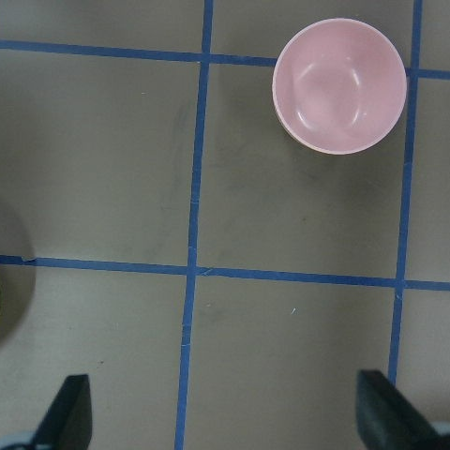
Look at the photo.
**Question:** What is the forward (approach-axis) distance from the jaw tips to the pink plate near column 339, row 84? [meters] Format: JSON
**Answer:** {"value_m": 0.339}

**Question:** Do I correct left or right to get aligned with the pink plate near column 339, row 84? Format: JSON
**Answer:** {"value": "right"}

